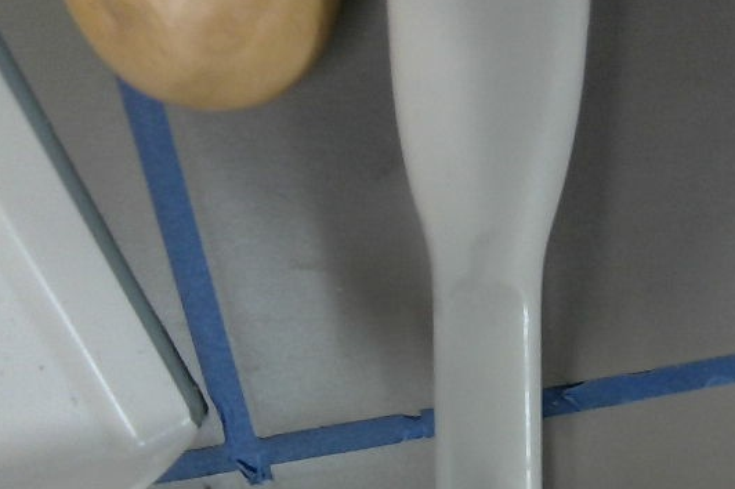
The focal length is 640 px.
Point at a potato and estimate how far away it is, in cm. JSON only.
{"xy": [202, 50], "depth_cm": 13.1}
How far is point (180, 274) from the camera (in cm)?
18.2
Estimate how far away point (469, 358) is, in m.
0.132
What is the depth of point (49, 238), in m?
0.176
